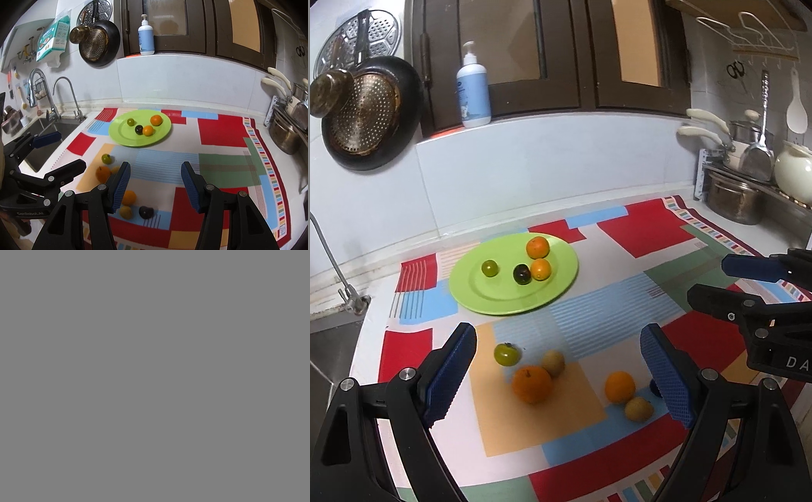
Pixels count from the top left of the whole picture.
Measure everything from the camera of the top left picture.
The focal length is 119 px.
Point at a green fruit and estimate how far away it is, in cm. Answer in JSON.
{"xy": [106, 158], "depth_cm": 28.3}
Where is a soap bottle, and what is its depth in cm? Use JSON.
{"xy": [146, 36], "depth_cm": 33.9}
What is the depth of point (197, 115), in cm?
45.7
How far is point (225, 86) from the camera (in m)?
0.387
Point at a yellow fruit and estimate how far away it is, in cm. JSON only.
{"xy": [125, 212], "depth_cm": 17.4}
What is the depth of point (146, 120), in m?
0.449
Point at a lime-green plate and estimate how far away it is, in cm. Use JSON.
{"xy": [123, 137], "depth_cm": 36.7}
